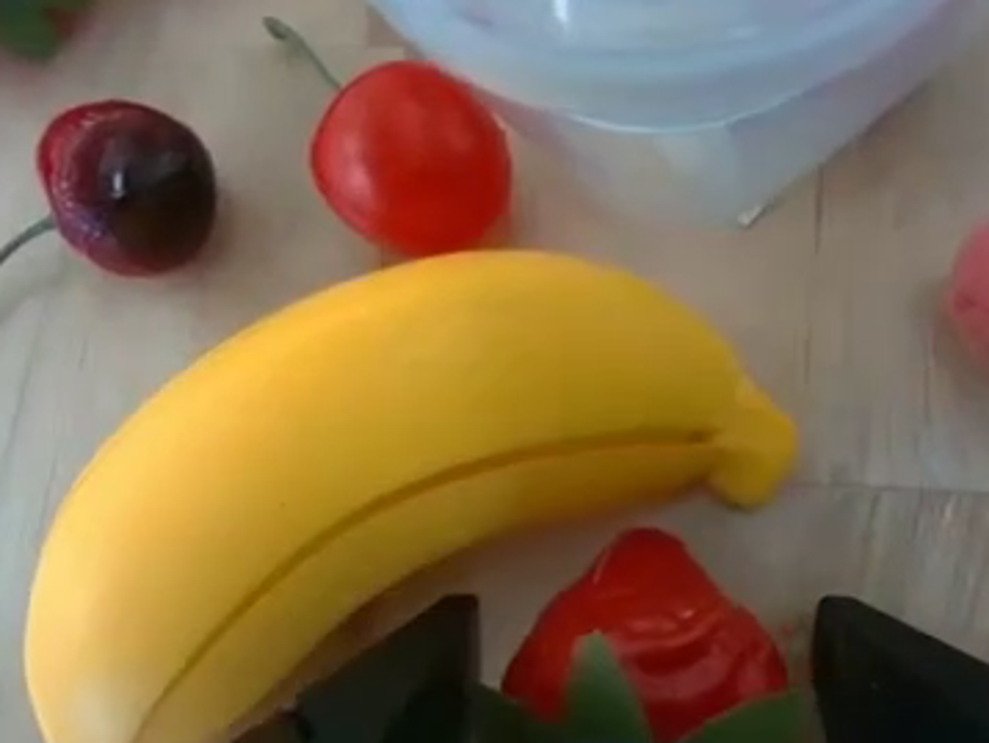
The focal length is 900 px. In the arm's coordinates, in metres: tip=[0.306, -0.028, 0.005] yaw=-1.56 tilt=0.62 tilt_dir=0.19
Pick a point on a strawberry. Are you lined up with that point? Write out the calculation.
Strawberry: at (645, 644)
Where the gripper would land if lowered vertically: (651, 632)
Offset right in the image ≈ -0.001 m
Offset up in the image ≈ -0.002 m
Image right, in the arm's axes = (cos(yaw), sin(yaw)) = (cos(-1.56), sin(-1.56)) = (0.011, -1.000)
Image up, in the arm's axes = (-sin(yaw), cos(yaw)) = (1.000, 0.011)
Move = offset right × image right + offset up × image up = -0.001 × (0.011, -1.000) + (-0.002) × (1.000, 0.011) = (-0.002, 0.001) m
New position = tip + move = (0.306, -0.028) + (-0.002, 0.001) = (0.304, -0.027) m
Length of the move = √((-0.002)² + 0.001²) = 0.002 m
Lined up (within 0.02 m)? 0.002 < 0.02, so yes
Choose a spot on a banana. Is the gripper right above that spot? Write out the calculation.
Banana: at (371, 484)
Where the gripper would land if lowered vertically: (651, 632)
Offset right in the image ≈ -0.028 m
Offset up in the image ≈ 0.013 m
Image right, in the arm's axes = (cos(yaw), sin(yaw)) = (cos(-1.56), sin(-1.56)) = (0.011, -1.000)
Image up, in the arm's axes = (-sin(yaw), cos(yaw)) = (1.000, 0.011)
Move = offset right × image right + offset up × image up = -0.028 × (0.011, -1.000) + 0.013 × (1.000, 0.011) = (0.013, 0.028) m
New position = tip + move = (0.306, -0.028) + (0.013, 0.028) = (0.319, 0.000) m
Length of the move = √(0.013² + 0.028²) = 0.031 m
Lined up (within 0.02 m)? 0.031 ≥ 0.02, so no
